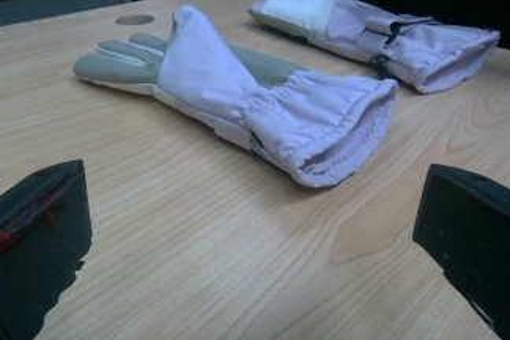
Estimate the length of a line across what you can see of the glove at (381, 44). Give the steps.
Real span ≈ 23.0 cm
Endpoints: (254, 17), (480, 66)
Span in the image = √((480 − 254)² + (66 − 17)²) = 231 px
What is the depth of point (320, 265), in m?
0.151
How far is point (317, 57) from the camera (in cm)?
34.4
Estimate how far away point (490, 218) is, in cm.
6.7
